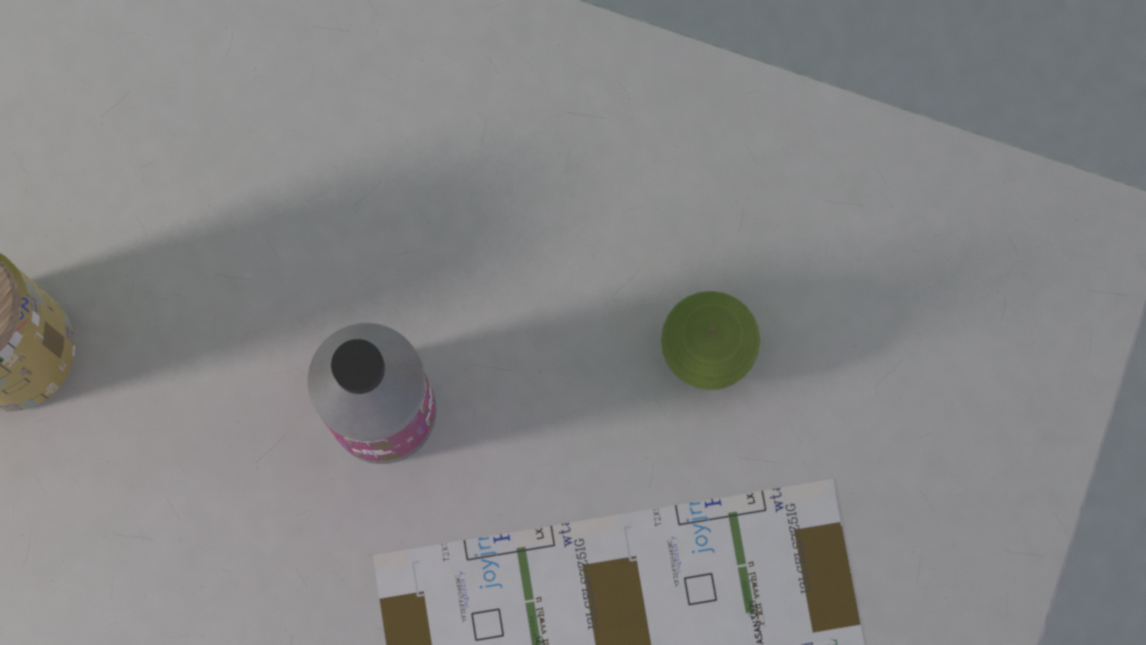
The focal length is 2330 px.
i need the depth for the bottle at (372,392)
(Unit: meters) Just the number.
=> 1.35
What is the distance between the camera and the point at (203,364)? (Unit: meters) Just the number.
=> 1.51
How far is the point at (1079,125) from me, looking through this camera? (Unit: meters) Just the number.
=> 2.17
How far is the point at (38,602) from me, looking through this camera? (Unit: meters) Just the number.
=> 1.48
